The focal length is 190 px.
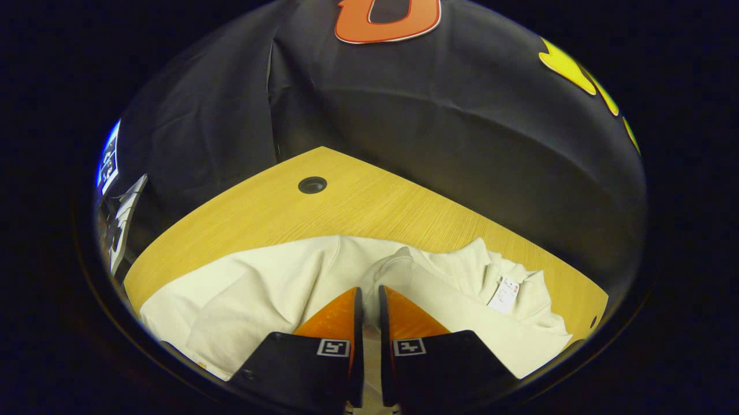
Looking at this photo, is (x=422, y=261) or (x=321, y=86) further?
(x=321, y=86)

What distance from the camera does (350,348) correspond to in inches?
2.41

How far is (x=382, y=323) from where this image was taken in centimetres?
8.9

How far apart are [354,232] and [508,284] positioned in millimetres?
235

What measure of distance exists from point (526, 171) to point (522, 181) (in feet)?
0.082

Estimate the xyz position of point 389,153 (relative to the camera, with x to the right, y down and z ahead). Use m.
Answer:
(0.040, -0.147, 0.383)

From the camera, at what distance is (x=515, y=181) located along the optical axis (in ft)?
0.860

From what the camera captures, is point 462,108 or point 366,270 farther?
point 462,108

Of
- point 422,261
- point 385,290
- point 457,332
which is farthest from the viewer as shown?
point 422,261

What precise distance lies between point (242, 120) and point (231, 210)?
1.403 feet

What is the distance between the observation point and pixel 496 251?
244 millimetres

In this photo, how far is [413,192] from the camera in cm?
34.3

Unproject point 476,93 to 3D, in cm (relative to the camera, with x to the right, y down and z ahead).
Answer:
(18.2, -23.4, 21.3)

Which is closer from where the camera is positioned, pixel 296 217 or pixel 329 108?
pixel 296 217

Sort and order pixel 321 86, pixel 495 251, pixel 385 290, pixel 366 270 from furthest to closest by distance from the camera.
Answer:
pixel 321 86
pixel 495 251
pixel 366 270
pixel 385 290

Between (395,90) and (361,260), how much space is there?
0.339 m

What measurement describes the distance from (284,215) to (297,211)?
2.2cm

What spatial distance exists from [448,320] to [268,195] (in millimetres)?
356

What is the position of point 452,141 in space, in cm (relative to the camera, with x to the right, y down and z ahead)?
(15.3, -15.2, 29.9)

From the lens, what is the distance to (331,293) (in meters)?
0.165

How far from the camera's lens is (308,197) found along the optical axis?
31.1cm

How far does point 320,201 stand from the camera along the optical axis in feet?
0.999

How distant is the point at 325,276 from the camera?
0.180 meters
